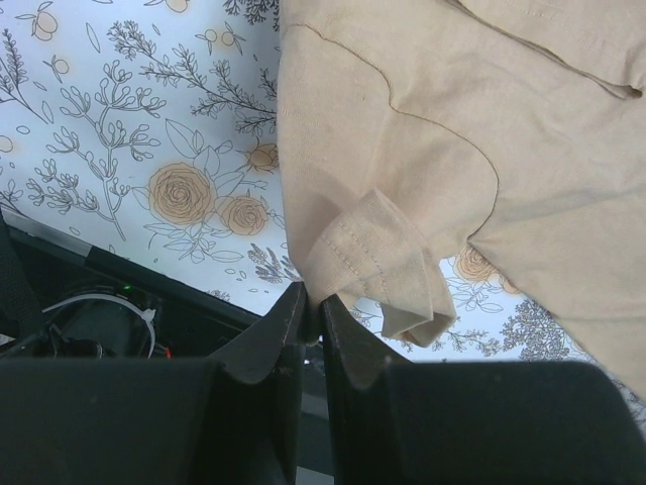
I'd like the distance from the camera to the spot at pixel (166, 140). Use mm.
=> 228mm
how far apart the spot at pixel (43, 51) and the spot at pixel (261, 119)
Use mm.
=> 116mm
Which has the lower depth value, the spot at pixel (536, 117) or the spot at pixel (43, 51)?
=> The spot at pixel (43, 51)
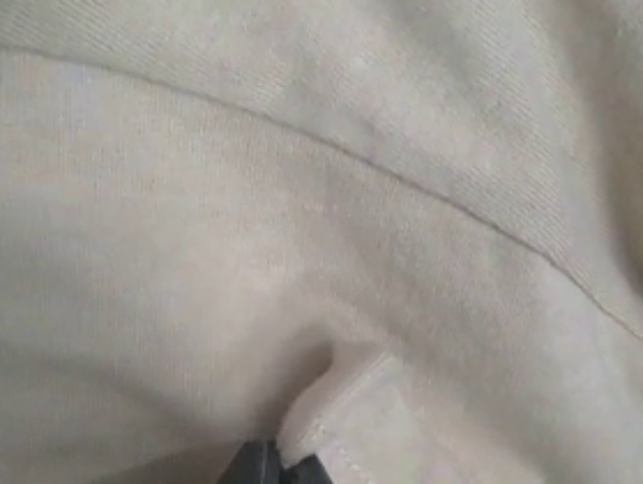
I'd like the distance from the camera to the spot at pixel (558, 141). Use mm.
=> 149mm
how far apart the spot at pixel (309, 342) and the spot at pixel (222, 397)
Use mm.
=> 18mm
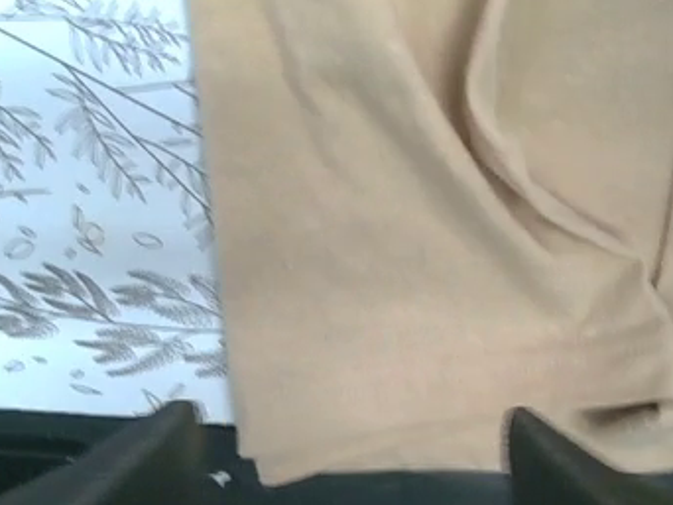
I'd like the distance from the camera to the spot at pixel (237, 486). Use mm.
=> 266mm
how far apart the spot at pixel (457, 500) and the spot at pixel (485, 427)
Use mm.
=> 34mm
